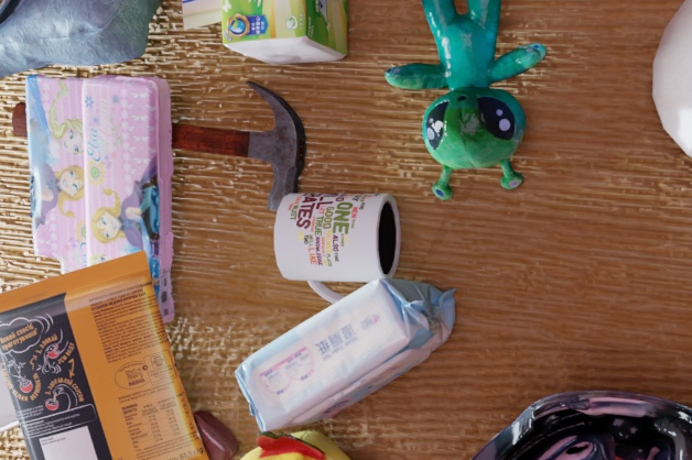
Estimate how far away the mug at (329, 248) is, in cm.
86.9
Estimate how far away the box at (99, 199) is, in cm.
94.2
